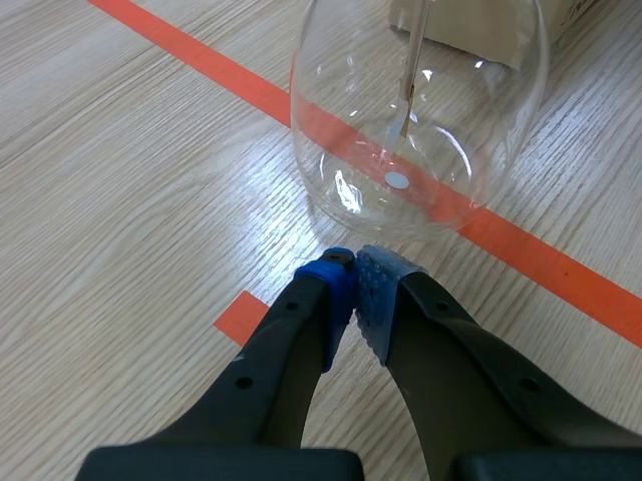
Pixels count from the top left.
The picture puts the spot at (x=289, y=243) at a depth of 18.3 centimeters.
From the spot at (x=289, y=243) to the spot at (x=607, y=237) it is 14.2 centimeters.
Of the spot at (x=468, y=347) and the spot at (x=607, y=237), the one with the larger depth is the spot at (x=607, y=237).
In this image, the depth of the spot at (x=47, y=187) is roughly 21.0 centimeters.
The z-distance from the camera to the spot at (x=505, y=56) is 22.3 centimeters.
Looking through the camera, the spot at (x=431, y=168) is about 19.7 centimeters away.
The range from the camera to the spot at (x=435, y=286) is 9.9 centimeters.
